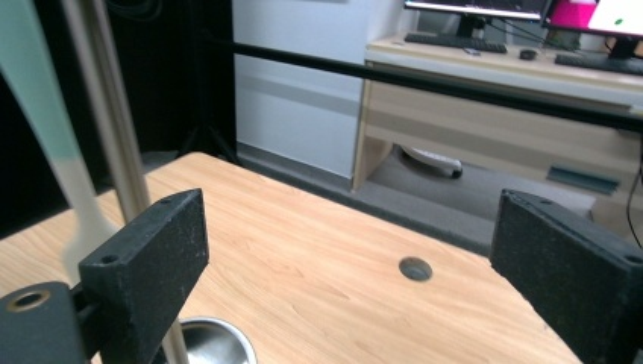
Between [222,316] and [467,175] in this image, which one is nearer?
[222,316]

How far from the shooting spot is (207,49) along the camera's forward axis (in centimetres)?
137.8

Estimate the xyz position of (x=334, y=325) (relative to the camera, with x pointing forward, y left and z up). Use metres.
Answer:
(0.402, -0.018, -0.174)

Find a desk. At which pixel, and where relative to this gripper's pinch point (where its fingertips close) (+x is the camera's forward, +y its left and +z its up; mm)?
(517, 69), offset (1036, -687, 409)

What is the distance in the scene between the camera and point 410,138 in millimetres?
1482

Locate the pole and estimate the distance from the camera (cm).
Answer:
(114, 128), 18.5 cm

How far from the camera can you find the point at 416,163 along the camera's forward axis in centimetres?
207.5

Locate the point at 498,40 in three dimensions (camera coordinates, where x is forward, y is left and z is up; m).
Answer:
(1.693, -0.924, 0.740)

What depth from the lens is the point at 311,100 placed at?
160.0cm

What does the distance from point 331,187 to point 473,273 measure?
4.284 ft

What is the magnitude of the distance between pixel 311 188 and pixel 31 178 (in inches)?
46.38

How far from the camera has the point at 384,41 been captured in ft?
4.718

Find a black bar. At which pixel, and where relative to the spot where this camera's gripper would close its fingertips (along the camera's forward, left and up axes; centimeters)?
[425, 78], offset (91.7, -32.1, 33.7)

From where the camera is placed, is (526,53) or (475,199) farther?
(475,199)

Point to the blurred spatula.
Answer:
(47, 114)

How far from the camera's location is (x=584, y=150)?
117.9cm

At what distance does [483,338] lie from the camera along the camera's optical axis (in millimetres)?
396

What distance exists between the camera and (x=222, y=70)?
151.1 centimetres

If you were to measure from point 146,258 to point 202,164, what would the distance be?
0.685 meters

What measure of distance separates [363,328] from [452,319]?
11.8 cm

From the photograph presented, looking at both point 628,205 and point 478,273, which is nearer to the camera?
point 478,273
